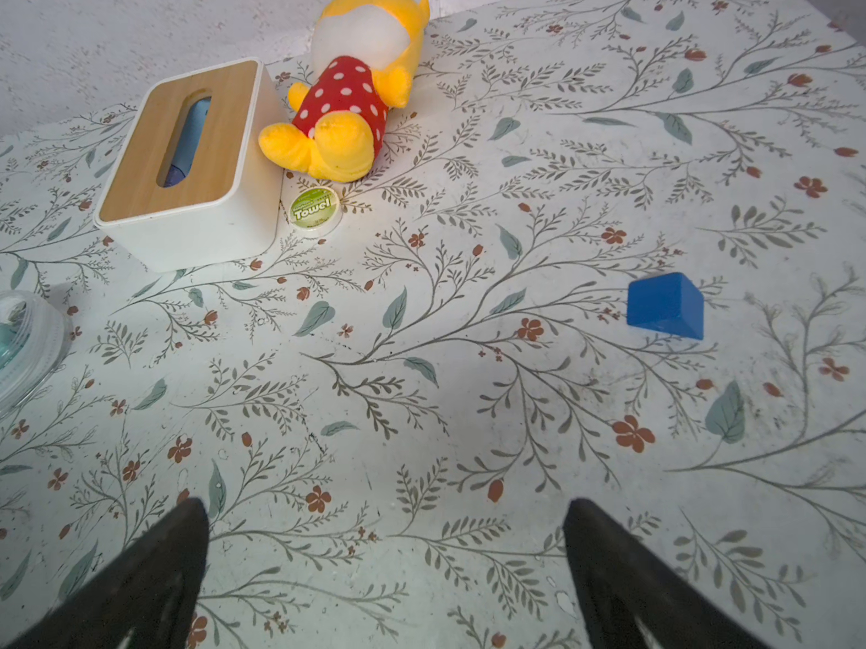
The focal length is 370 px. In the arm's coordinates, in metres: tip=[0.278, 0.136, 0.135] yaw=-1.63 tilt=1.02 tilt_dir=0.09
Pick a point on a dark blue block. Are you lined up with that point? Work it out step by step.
Dark blue block: at (665, 305)
Spot straight below the gripper: (444, 537)
Offset right in the picture ≈ 0.140 m
Offset up in the picture ≈ 0.110 m
Picture right, in the arm's axes = (cos(yaw), sin(yaw)) = (cos(-1.63), sin(-1.63)) = (-0.059, -0.998)
Picture up, in the arm's axes = (-sin(yaw), cos(yaw)) = (0.998, -0.059)
Move = offset right × picture right + offset up × picture up = 0.140 × (-0.059, -0.998) + 0.110 × (0.998, -0.059) = (0.102, -0.146) m
Goal = tip + move = (0.278, 0.136) + (0.102, -0.146) = (0.380, -0.010) m
Distance to move = √(0.102² + (-0.146)²) = 0.178 m
Lined up (within 0.02 m)? 0.178 ≥ 0.02, so no
